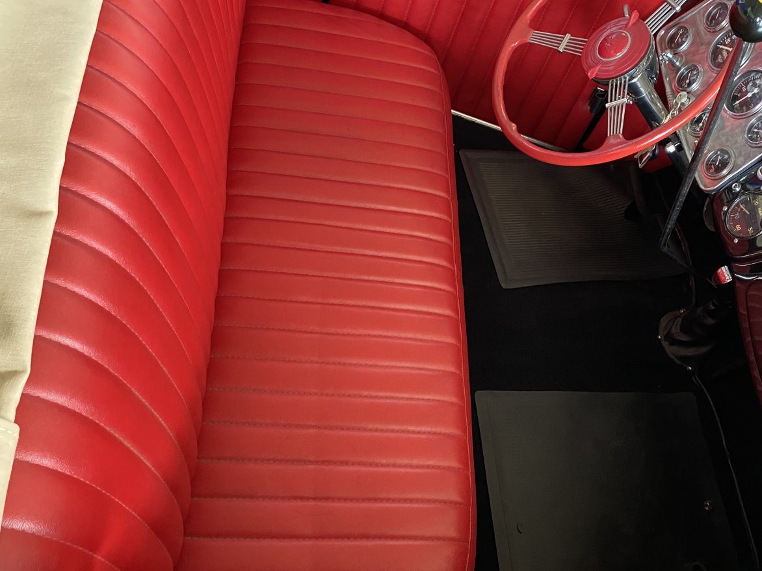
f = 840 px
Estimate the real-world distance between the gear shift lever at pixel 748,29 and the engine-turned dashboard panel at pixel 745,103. 0.31m
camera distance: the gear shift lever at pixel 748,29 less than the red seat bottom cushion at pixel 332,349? yes
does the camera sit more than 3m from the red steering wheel no
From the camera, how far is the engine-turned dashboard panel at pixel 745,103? 1.44m
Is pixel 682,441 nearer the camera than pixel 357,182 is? no
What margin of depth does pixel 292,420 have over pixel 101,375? 0.38m
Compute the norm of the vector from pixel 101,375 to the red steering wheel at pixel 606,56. 0.94m
